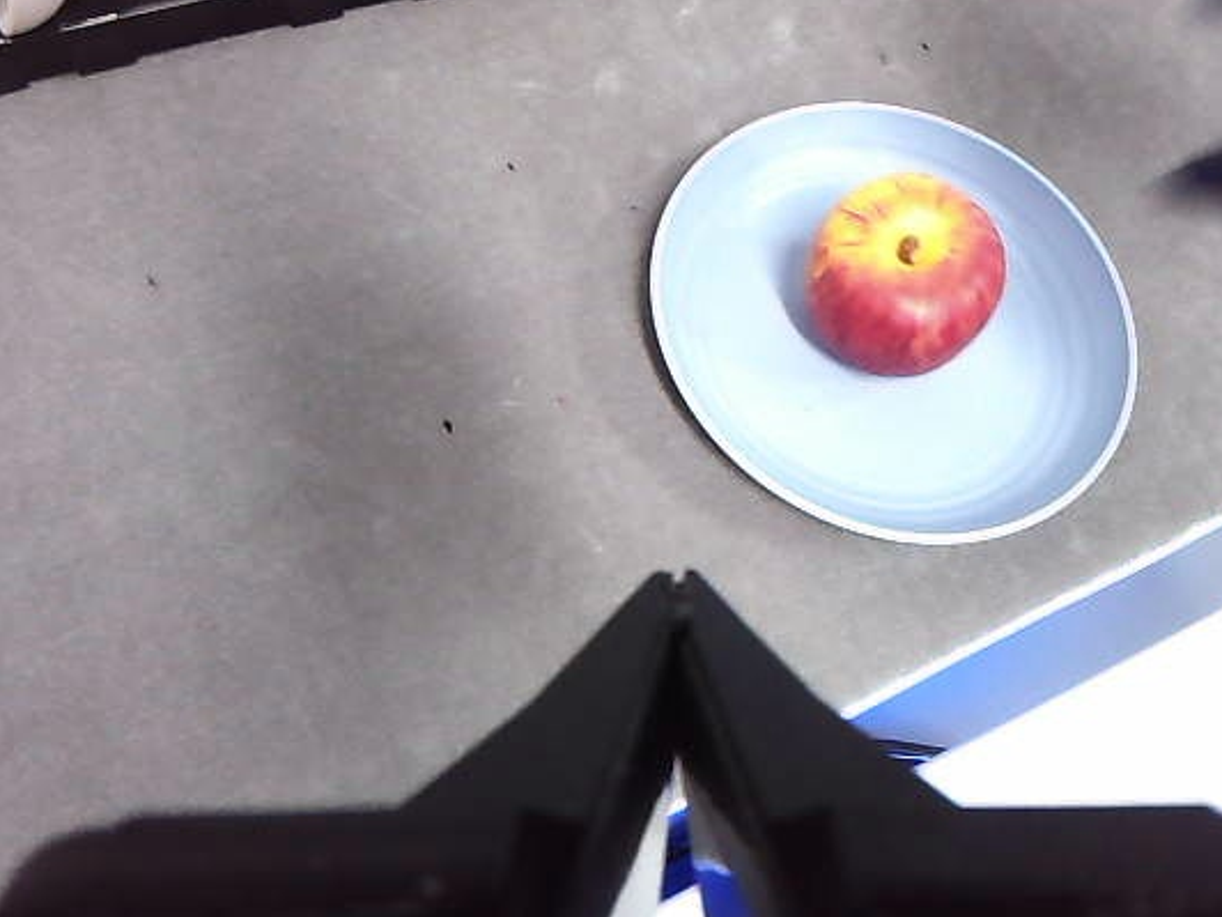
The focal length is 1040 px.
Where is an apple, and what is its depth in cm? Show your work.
Location: (903, 283)
Edge pixels: (829, 347), (974, 202)
Span in the image = sqrt((974 - 829)**2 + (347 - 202)**2) = 205 px
True span ~ 7.7 cm
Depth = focal length * true span / span in the image = 1040 * 7.7 / 205 = 39.1 cm
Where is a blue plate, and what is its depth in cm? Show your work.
Location: (965, 451)
Edge pixels: (656, 244), (1131, 402)
Span in the image = sqrt((1131 - 656)**2 + (402 - 244)**2) = 501 px
True span ~ 19.6 cm
Depth = focal length * true span / span in the image = 1040 * 19.6 / 501 = 40.7 cm
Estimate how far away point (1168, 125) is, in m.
0.508
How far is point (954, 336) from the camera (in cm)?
38.9
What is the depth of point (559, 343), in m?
0.406
